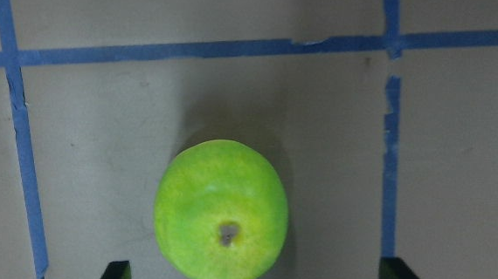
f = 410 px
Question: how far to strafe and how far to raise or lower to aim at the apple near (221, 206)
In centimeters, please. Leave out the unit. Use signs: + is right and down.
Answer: -1.2, -1.1

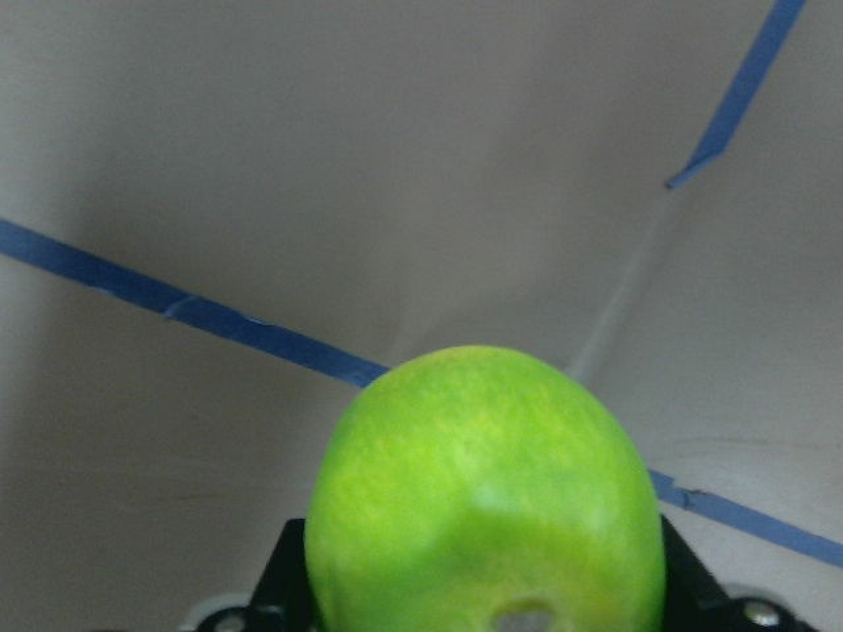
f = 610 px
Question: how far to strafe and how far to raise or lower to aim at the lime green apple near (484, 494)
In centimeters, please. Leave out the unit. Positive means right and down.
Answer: +0.0, -2.4

